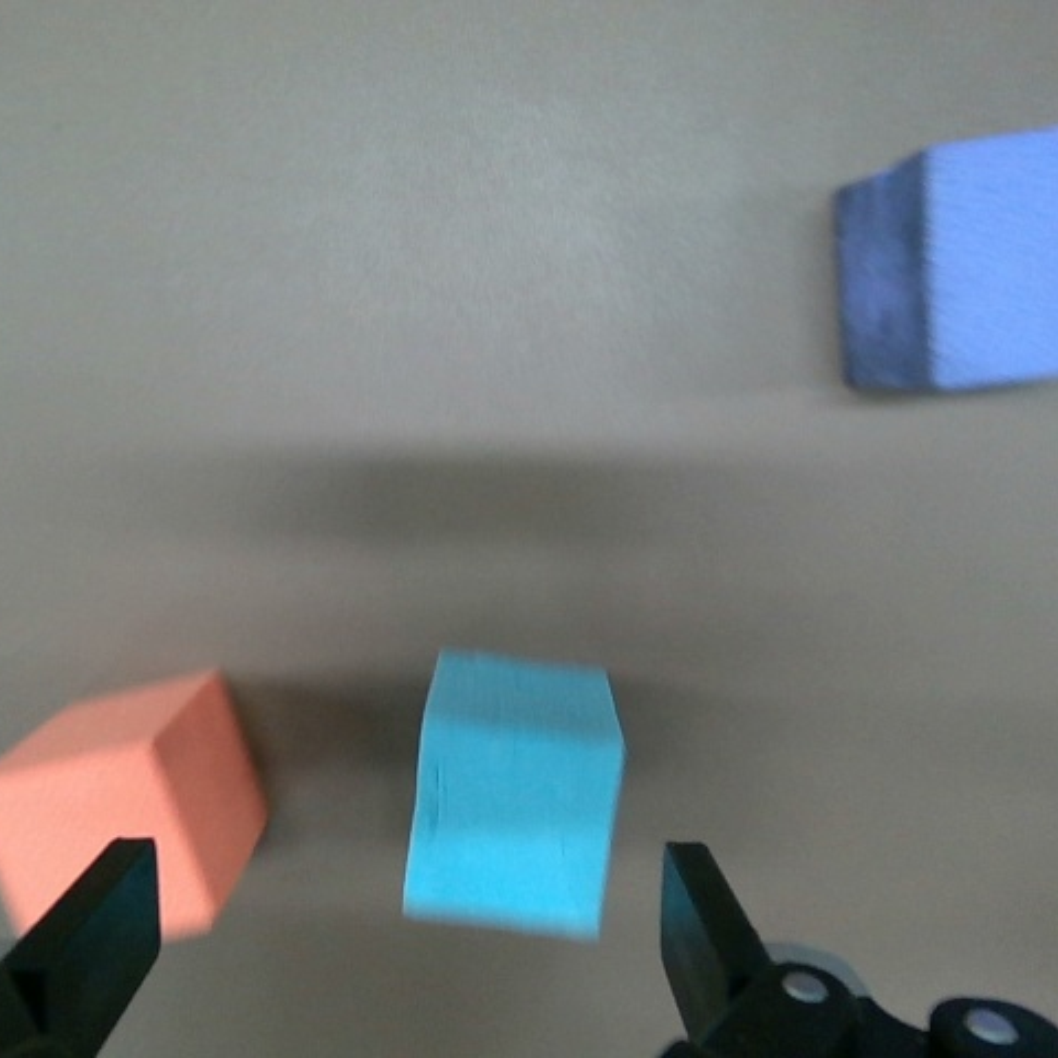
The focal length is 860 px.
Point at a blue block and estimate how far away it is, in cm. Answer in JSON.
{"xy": [1001, 258], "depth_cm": 20.7}
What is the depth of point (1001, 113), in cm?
25.3
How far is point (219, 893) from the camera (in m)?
0.261
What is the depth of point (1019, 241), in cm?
20.6
